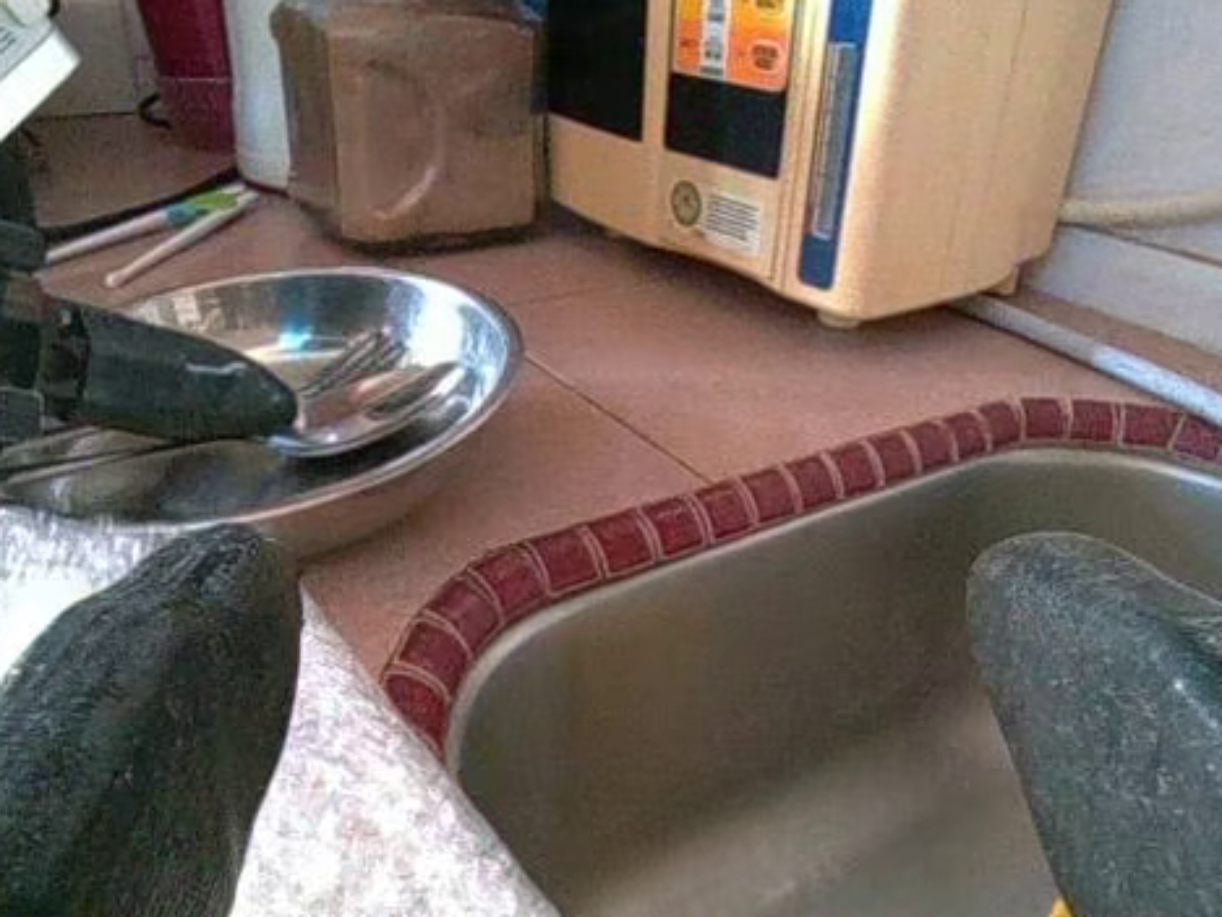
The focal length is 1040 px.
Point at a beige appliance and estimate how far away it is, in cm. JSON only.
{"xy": [829, 105], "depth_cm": 37.6}
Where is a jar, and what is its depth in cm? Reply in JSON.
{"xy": [411, 48], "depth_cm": 46.6}
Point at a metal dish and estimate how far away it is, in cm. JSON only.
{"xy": [293, 322], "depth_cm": 34.7}
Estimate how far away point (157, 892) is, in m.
0.07
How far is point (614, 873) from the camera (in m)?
0.36
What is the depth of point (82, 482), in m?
0.26
